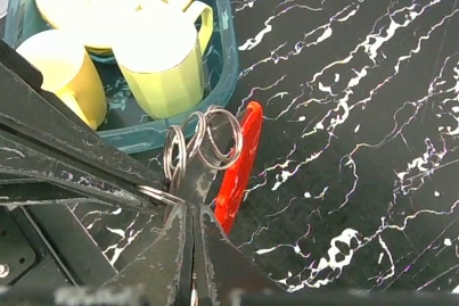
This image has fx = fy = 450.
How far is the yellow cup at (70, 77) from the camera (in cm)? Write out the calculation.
Real size ≈ 11.3 cm
Endpoints: (39, 33), (102, 121)
Size in the image = sqrt((102 - 39)^2 + (121 - 33)^2) = 108 px
Distance from the camera = focal length * real size / size in the image = 450 * 11.3 / 108 = 47.1 cm
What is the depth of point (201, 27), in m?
0.483
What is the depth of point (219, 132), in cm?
16.3
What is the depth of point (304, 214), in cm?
44.8
